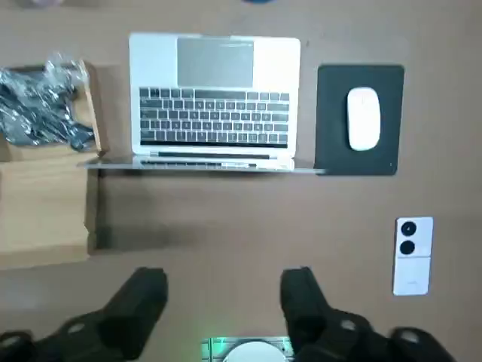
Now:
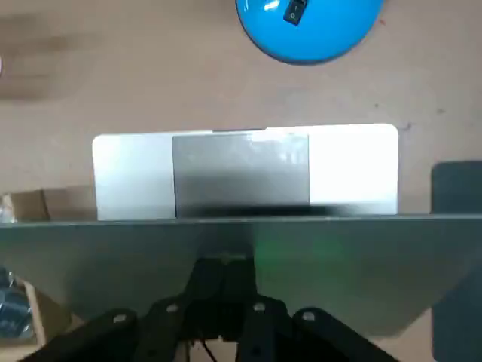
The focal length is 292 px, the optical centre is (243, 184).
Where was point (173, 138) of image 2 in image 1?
[178, 39]
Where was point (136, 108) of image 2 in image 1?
[156, 20]
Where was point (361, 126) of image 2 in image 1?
[281, 40]
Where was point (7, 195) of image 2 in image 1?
[82, 61]
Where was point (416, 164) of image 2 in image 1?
[310, 65]
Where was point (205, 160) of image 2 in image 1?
[195, 54]
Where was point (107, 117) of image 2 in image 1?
[137, 24]
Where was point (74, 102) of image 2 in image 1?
[117, 14]
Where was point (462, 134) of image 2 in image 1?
[334, 50]
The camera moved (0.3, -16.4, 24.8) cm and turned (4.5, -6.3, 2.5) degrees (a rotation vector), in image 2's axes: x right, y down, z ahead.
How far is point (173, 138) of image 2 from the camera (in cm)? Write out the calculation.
In image 1: (178, 39)
Lens distortion: small
Without the rotation = (178, 39) rotated by (-4.5, 6.3, -2.5) degrees = (207, 71)
Parallax in y = 71 - 138 = -67 px
Pixels from centre = 71 - 184 = -113 px
Depth = (focal length * move down - pixels from centre * move ahead) / parallax = (292 * (-16.4) - (-113) * 24.8) / (-67) = (-4788.8 - (-2802.4)) / (-67) = -1986.4 / (-67) = 29.6 cm
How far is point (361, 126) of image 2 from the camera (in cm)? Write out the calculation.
In image 1: (281, 40)
Lens distortion: small
Without the rotation = (281, 40) rotated by (-4.5, 6.3, -2.5) degrees = (307, 63)
Parallax in y = 63 - 126 = -63 px
Pixels from centre = 63 - 184 = -121 px
Depth = (focal length * move down - pixels from centre * move ahead) / parallax = (292 * (-16.4) - (-121) * 24.8) / (-63) = (-4788.8 - (-3000.8)) / (-63) = -1788 / (-63) = 28.4 cm
